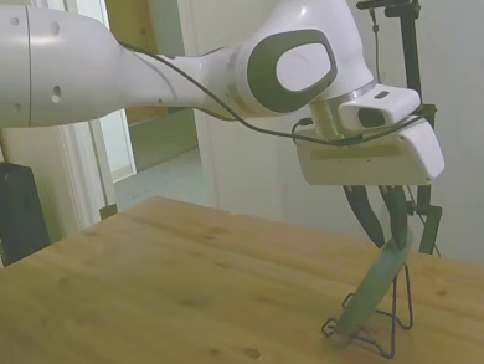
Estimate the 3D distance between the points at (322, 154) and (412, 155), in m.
0.14
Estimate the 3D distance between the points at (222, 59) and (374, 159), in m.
0.22
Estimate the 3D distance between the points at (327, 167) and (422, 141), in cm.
14.6
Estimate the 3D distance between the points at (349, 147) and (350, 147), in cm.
0.2
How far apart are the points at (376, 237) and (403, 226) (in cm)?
5.1
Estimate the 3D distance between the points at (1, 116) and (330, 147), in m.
0.40
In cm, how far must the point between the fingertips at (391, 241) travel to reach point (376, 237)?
2.0
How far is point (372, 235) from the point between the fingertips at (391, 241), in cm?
2.5
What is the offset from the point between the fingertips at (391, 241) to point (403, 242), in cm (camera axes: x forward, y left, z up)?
-2.6, -0.7, 0.4
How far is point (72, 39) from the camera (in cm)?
41.5
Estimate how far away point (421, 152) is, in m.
0.53
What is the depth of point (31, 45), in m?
0.40
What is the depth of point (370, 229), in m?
0.65
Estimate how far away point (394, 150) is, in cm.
56.2
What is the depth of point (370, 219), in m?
0.65
